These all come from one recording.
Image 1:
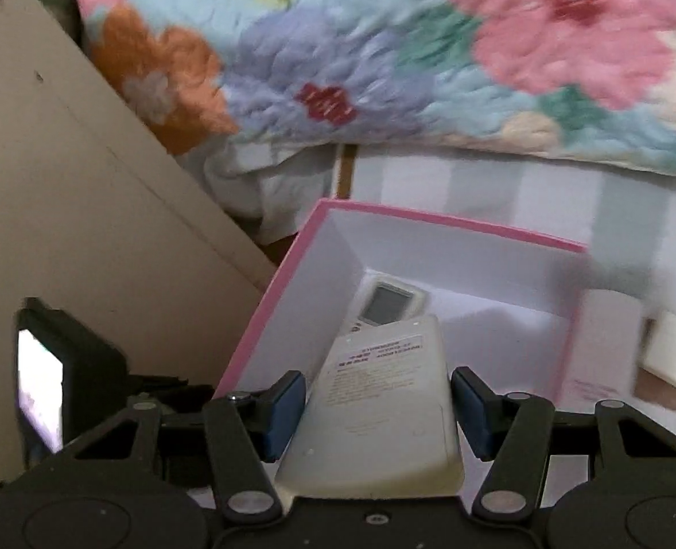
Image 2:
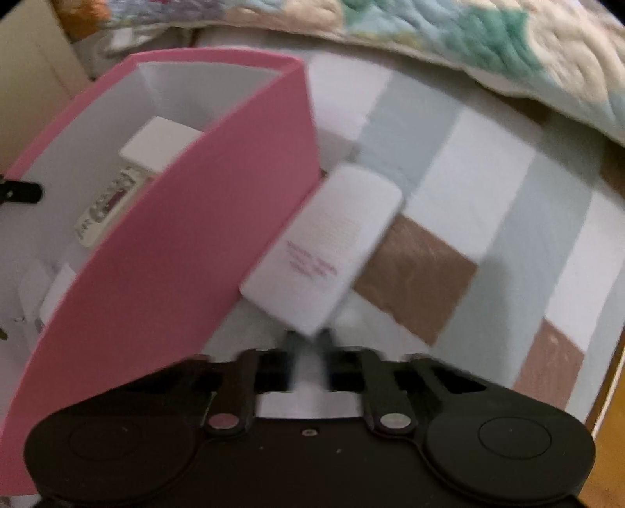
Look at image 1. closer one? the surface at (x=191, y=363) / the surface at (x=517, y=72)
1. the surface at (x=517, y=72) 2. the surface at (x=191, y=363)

1

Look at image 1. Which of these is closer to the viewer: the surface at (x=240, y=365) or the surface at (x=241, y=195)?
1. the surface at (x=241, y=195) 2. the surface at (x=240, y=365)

2

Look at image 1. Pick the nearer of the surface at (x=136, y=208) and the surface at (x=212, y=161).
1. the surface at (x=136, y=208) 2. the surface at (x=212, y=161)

1

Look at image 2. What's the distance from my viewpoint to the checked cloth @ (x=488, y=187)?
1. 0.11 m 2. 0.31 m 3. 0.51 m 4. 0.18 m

4

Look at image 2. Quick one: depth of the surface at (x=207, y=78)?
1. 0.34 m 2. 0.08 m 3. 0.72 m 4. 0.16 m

4

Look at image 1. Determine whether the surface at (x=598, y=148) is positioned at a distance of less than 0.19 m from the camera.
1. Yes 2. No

2

